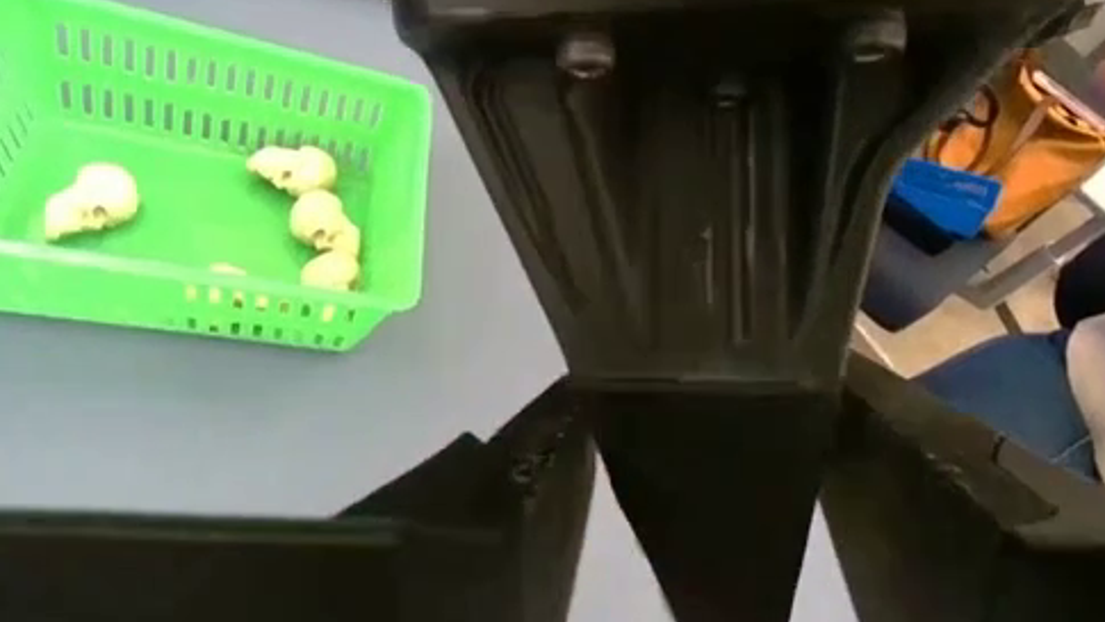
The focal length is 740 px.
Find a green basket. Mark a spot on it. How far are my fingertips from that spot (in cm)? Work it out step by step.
Where the fingertips would meet: pixel (685, 376), depth ≈ 11.0 cm
Green basket: pixel (71, 80), depth ≈ 28.1 cm
Forward = object depth − fingertip depth = 28.1 − 11.0 = 17.1 cm
Right of the fingertips ≈ -22.0 cm
Down from the fingertips ≈ -8.3 cm
Distance = √(forward² + right² + down²) = √(17.1² + (-22.0)² + (-8.3)²) = 29.1 cm
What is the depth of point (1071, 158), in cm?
116.2
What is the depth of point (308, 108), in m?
0.308
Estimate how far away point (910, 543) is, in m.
0.073
